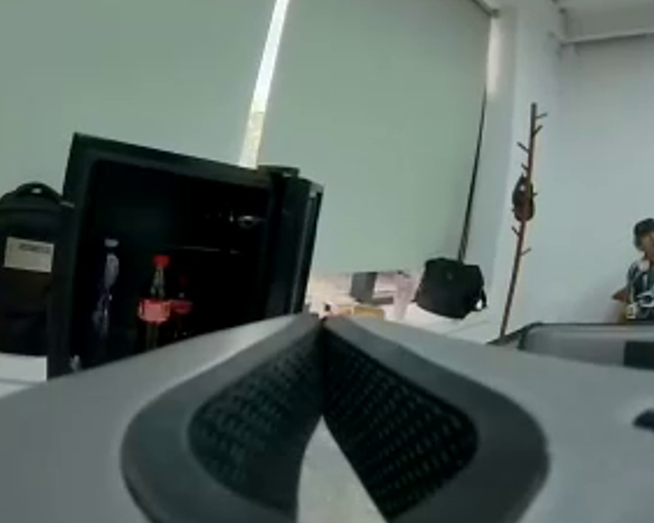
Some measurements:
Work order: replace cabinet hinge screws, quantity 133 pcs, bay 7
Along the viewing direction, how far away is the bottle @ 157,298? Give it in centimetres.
68
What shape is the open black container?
Rectangular, like a box
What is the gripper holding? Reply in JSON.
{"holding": null}
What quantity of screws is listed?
The work order lists 133 pcs of hinge screws.
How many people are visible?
One person
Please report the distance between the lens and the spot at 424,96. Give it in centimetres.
185
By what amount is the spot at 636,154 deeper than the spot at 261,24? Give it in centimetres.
106
